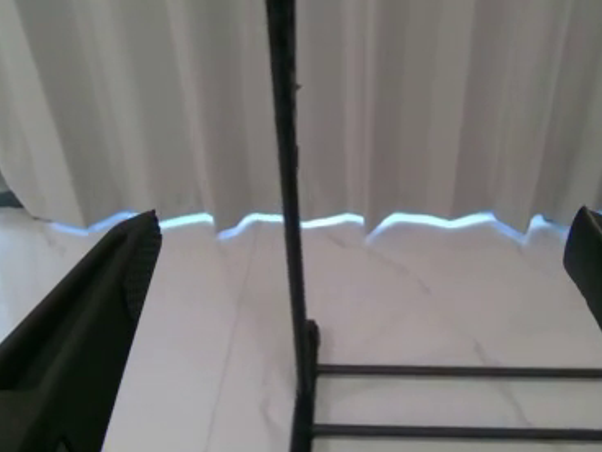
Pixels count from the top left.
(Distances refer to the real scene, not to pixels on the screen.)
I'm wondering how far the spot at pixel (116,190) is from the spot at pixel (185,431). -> 82 centimetres
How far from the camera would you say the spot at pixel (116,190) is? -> 155 centimetres
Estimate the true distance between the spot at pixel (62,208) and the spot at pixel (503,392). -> 126 centimetres
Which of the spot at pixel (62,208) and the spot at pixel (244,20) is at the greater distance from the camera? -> the spot at pixel (62,208)
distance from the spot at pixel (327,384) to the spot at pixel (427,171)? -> 68 centimetres
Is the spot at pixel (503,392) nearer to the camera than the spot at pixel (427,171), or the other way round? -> the spot at pixel (503,392)
